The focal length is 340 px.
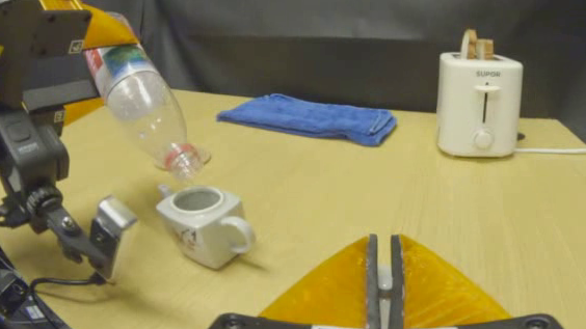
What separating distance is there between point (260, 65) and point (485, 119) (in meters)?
0.63

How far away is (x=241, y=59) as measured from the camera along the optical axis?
897mm

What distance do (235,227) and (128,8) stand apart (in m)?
1.16

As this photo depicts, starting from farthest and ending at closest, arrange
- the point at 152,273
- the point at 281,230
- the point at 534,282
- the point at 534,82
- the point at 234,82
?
1. the point at 234,82
2. the point at 534,82
3. the point at 281,230
4. the point at 152,273
5. the point at 534,282

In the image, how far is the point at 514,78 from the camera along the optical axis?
37.0 centimetres

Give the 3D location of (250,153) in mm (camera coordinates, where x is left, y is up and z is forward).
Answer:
(70, 19, 547)

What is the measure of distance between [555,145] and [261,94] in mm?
743

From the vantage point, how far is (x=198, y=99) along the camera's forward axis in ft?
3.07

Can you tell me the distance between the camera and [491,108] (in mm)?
402

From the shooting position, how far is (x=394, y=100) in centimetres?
71.7

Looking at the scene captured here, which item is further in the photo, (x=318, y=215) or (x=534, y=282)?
(x=318, y=215)

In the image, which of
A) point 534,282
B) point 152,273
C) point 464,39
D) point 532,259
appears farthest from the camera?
point 464,39

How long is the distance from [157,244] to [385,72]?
0.61 metres

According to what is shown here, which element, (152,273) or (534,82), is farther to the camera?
(534,82)

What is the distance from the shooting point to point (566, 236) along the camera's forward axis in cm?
23.9

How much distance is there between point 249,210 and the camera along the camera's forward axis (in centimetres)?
38.0

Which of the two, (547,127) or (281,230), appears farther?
(547,127)

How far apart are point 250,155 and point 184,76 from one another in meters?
0.70

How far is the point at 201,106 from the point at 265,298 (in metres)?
0.70

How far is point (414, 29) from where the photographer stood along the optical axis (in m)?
0.61

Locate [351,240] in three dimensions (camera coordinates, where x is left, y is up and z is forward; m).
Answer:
(-0.052, -0.085, 0.313)

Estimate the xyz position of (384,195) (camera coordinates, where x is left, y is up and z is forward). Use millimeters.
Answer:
(-108, -45, 389)

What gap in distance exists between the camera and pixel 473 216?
12.39 inches
